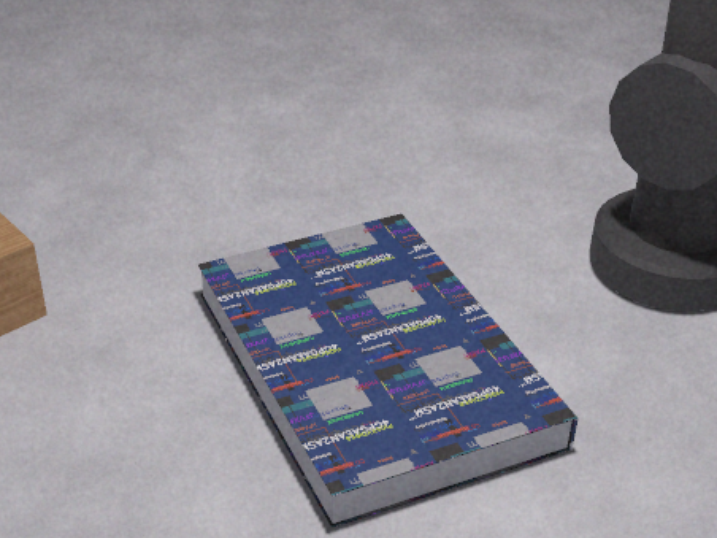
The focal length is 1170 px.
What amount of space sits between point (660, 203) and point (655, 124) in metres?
0.064

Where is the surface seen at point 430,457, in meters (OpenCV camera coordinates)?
(0.040, 0.105, 0.650)

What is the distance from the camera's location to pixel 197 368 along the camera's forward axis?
0.743 m

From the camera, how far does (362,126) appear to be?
0.992 metres

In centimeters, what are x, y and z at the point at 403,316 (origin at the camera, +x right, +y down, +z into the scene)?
(2.9, 3.0, 74.8)

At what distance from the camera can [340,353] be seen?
0.719m

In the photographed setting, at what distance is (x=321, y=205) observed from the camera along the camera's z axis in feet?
2.937

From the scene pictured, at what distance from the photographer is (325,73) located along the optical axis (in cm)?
106.5

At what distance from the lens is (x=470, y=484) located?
0.671 m

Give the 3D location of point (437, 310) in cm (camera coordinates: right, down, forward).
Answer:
(5.0, 2.7, 75.4)

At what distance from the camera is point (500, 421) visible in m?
0.675

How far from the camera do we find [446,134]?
0.983 metres

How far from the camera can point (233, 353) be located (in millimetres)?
755
